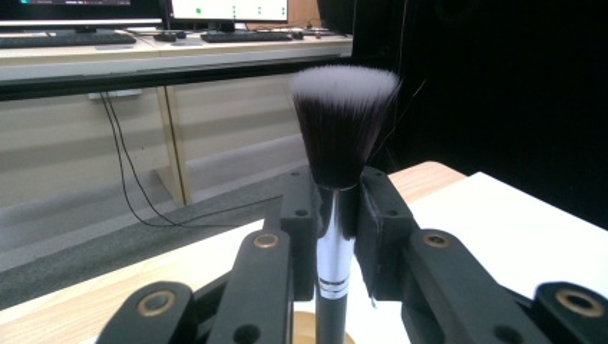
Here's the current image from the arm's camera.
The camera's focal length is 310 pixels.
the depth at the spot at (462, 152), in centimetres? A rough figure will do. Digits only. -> 131
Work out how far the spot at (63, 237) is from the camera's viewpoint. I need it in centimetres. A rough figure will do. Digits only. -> 131
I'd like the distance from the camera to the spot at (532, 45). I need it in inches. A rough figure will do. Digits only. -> 40
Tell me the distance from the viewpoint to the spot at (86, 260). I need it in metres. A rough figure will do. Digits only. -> 1.22
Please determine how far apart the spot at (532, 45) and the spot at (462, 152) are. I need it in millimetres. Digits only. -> 454
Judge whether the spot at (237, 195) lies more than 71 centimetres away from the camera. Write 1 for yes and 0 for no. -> 1
